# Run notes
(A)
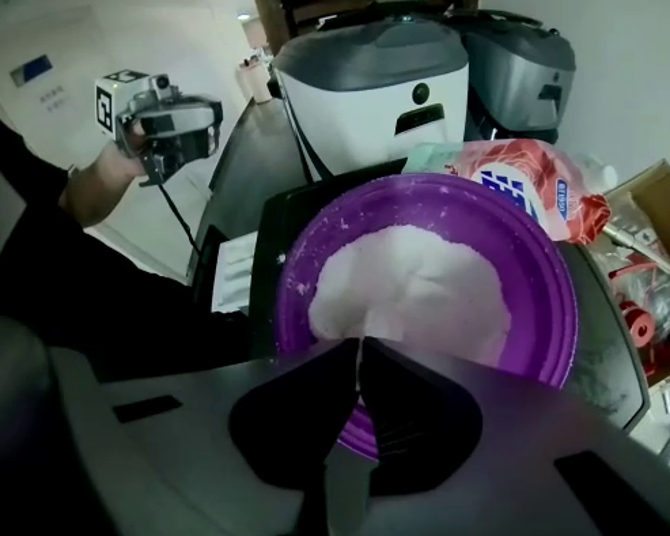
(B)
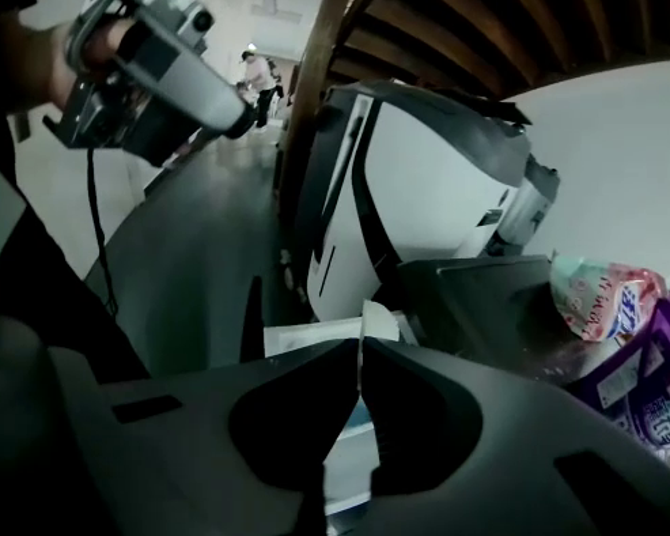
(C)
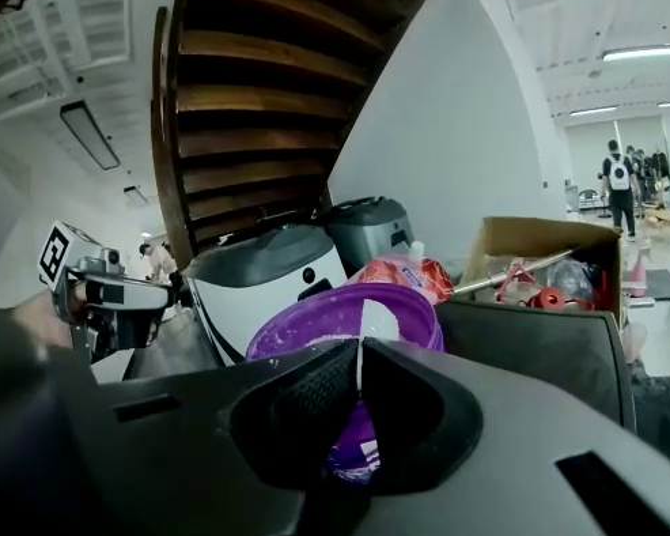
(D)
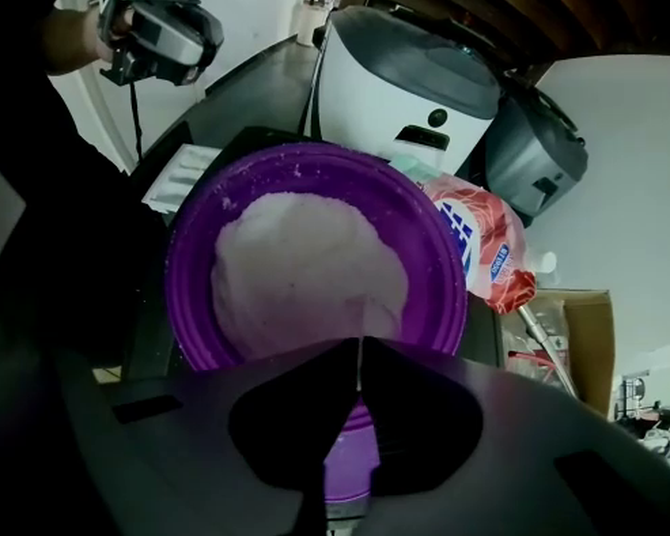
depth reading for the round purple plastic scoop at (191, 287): 10.3 cm
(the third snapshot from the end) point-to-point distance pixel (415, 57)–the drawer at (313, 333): 163.8 cm
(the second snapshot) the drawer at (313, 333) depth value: 20.6 cm
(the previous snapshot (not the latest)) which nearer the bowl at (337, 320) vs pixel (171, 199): the bowl at (337, 320)
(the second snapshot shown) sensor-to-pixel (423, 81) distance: 98.3 cm
